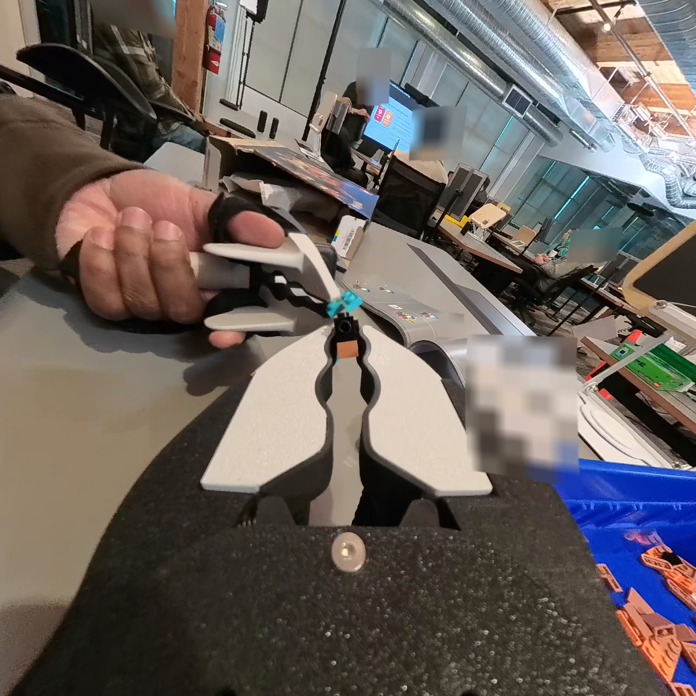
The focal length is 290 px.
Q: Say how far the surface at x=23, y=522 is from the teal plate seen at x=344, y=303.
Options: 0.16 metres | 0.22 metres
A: 0.16 metres
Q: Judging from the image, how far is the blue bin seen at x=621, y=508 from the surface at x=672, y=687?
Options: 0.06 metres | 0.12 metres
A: 0.12 metres
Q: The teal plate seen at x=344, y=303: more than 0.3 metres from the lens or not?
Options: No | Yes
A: No
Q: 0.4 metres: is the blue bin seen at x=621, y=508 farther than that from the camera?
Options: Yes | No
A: No
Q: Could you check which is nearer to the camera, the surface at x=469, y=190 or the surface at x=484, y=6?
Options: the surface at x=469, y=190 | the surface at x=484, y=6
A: the surface at x=469, y=190
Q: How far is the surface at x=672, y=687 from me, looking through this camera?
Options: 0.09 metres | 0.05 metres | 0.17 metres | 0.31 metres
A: 0.17 metres
